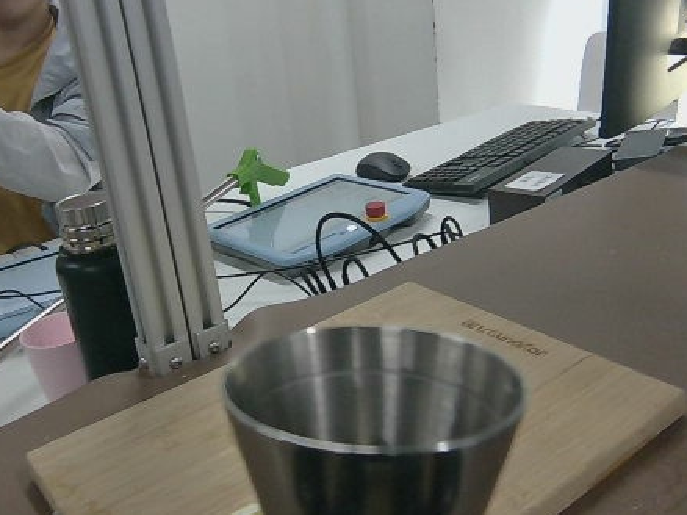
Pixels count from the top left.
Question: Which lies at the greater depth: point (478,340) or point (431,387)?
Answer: point (478,340)

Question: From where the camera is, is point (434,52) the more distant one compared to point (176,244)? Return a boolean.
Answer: true

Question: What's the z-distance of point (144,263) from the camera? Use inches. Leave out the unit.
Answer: 20.0

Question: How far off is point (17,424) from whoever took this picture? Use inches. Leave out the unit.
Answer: 19.6

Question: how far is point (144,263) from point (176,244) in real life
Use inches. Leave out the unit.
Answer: 1.0

